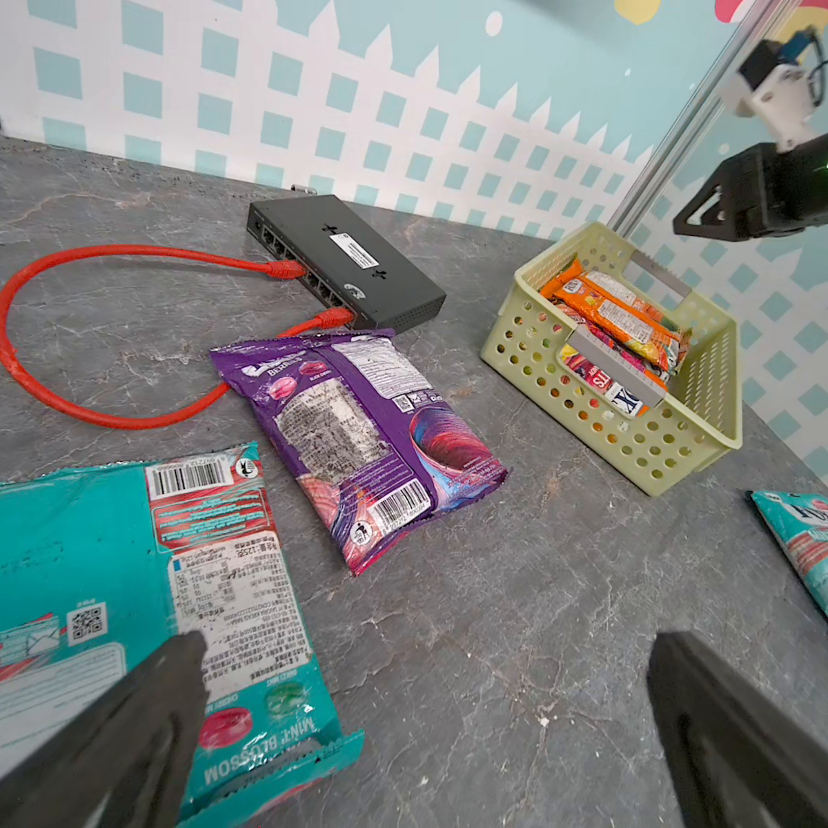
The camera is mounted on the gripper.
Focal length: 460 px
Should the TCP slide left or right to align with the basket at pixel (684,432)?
right
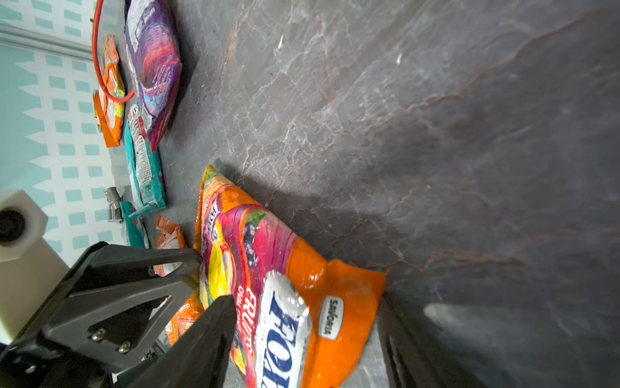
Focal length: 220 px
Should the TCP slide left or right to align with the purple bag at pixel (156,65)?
left
